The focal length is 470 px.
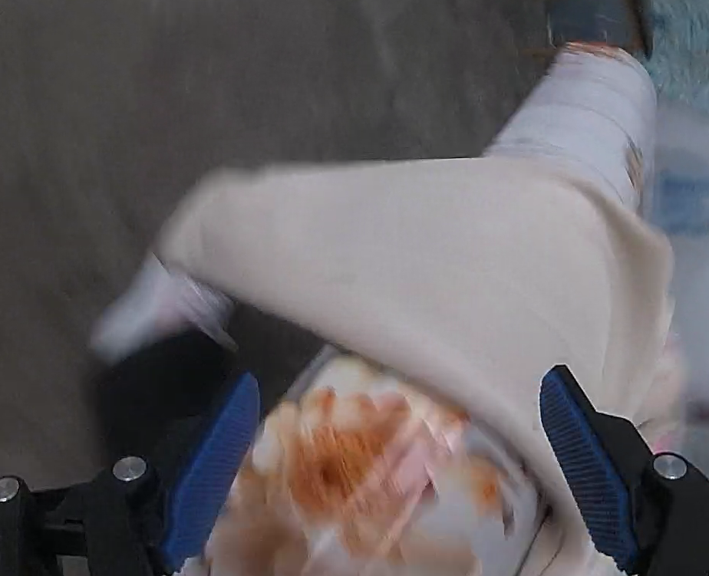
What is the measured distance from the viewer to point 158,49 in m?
0.448

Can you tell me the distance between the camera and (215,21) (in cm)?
49.5

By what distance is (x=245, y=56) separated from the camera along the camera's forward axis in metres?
0.540

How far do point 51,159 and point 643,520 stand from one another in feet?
1.637

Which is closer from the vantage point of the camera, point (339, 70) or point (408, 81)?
point (339, 70)

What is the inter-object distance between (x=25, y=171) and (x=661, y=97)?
2.007 meters

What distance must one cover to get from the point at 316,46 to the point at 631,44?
0.945 m

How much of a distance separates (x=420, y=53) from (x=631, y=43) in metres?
0.684

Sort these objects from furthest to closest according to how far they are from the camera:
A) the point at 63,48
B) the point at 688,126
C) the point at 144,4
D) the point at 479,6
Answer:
the point at 688,126, the point at 479,6, the point at 144,4, the point at 63,48

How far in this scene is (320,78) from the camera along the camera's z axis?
641 mm

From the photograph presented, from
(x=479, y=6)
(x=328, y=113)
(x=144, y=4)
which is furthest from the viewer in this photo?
(x=479, y=6)

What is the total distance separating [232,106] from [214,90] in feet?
0.109

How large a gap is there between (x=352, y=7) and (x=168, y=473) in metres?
0.760

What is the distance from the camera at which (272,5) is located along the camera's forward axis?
0.554 m

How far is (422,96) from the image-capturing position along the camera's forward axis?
0.832 meters

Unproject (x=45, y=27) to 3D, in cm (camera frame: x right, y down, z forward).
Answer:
(-32.2, -25.2, 34.6)

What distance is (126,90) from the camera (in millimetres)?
429

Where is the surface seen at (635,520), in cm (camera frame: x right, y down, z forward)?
(4.8, 4.2, 6.5)

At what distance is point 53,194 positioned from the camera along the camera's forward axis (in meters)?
0.389

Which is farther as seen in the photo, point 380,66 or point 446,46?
point 446,46

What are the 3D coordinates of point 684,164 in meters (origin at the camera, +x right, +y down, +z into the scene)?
(1.385, -0.508, 1.588)

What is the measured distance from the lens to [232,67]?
1.735 ft

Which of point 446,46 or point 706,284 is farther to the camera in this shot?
point 706,284
